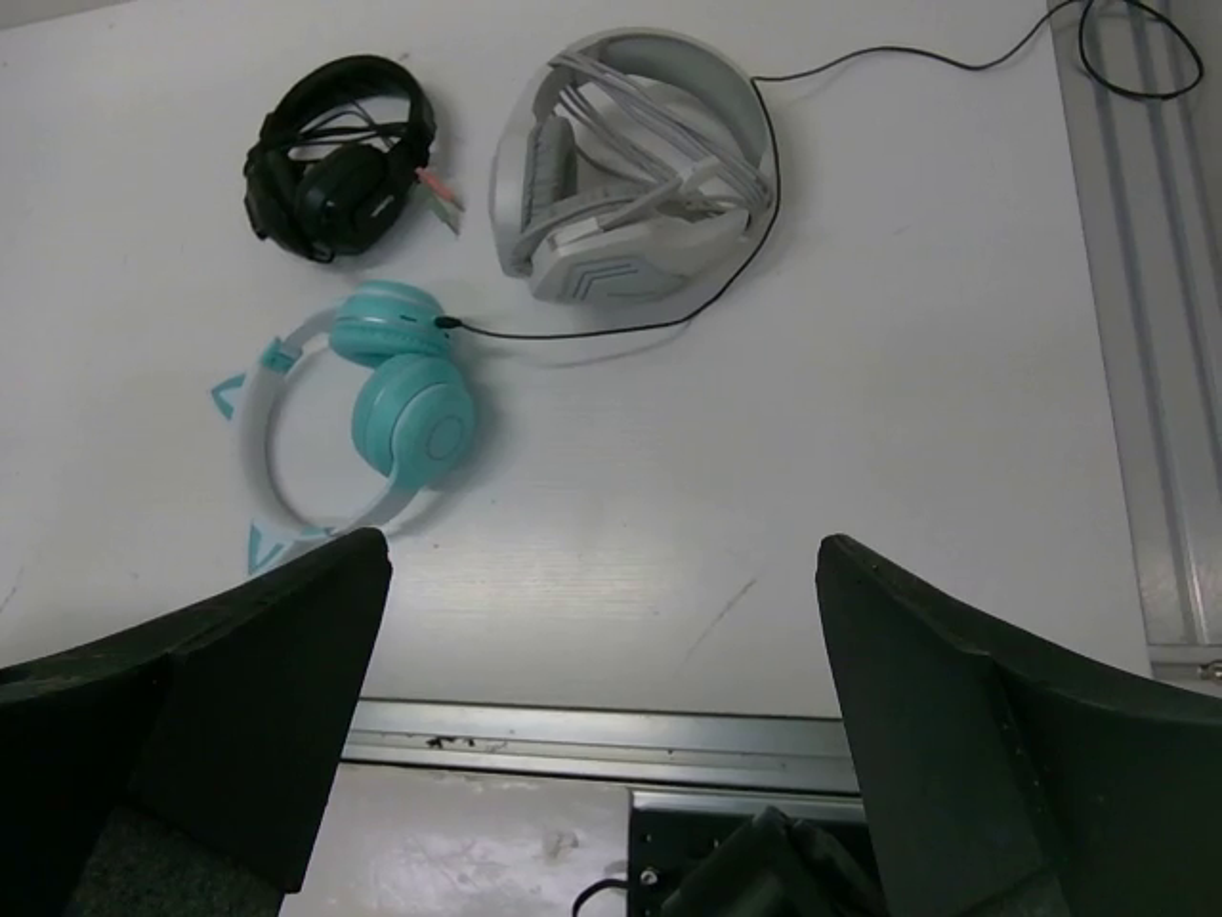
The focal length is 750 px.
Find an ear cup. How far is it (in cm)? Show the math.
Pixel: (413, 415)
Opposite edges: (369, 463), (459, 372)
Apparent size = sqrt((459 - 369)^2 + (463 - 372)^2) = 128 px
True size ≈ 8.6 cm
Distance = focal length * true size / apparent size = 750 * 8.6 / 128 = 50.4 cm
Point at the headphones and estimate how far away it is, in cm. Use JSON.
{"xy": [325, 209], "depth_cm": 56.4}
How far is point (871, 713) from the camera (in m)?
0.115
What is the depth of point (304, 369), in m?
0.606
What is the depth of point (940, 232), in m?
0.510
